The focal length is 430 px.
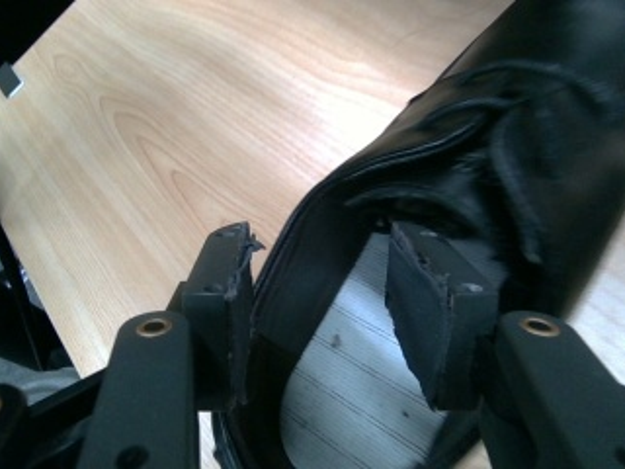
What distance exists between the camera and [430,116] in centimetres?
9.8

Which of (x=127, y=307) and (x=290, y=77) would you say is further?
(x=290, y=77)

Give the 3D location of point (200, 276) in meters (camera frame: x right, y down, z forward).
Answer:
(-0.021, 0.008, 0.079)

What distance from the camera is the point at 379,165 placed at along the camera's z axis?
0.095 metres

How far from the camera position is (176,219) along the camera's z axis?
0.267 meters

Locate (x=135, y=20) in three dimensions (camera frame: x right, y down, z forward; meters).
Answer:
(-0.155, -0.187, 0.360)

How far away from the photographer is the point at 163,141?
29.6cm

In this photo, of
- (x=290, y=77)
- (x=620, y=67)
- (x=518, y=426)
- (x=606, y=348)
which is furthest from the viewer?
(x=290, y=77)

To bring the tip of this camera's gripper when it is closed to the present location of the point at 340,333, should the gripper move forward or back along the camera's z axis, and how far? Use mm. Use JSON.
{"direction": "forward", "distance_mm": 92}

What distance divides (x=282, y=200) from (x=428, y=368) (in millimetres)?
176

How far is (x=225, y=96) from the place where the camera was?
0.292 metres

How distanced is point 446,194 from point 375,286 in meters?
0.123

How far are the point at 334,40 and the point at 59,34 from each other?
0.290m

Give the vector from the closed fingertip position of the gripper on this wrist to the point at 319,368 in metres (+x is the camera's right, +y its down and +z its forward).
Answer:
(0.001, 0.057, 0.088)

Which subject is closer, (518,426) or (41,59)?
(518,426)

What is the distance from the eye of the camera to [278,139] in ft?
0.867

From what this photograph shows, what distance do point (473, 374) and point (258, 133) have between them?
0.223 m

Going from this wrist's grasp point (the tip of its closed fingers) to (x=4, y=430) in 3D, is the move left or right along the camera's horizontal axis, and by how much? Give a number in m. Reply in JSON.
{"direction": "left", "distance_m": 0.039}

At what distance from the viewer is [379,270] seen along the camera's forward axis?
0.208 metres

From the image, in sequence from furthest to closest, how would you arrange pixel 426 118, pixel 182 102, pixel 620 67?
pixel 182 102
pixel 620 67
pixel 426 118

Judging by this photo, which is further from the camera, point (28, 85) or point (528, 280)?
point (28, 85)

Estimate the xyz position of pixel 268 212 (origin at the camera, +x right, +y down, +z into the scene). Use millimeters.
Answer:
(-26, -13, 247)

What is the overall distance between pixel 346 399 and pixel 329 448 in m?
0.022

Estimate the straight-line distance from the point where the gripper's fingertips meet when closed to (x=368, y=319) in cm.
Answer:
10.1

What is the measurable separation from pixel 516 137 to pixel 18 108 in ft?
1.417

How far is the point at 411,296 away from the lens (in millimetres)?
88

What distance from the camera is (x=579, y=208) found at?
90 mm
